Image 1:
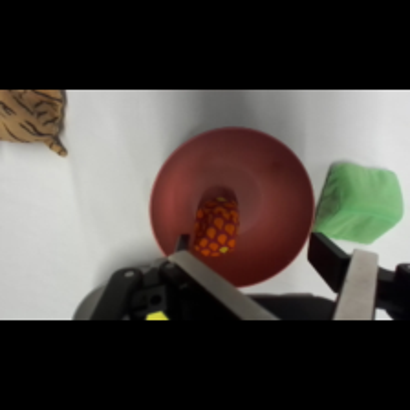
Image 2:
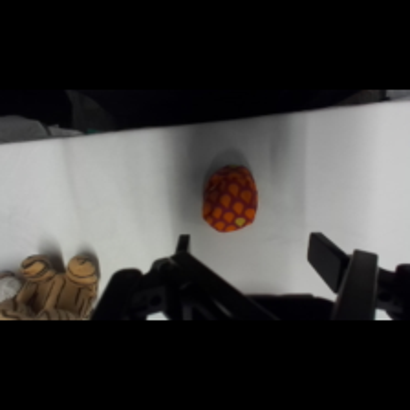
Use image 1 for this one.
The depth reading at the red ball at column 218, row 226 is 25.0 cm.
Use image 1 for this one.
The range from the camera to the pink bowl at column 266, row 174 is 26.8 cm.
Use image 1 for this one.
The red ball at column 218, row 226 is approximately 4.9 cm in width.
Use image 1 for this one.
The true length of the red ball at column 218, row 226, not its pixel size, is 7.2 cm.
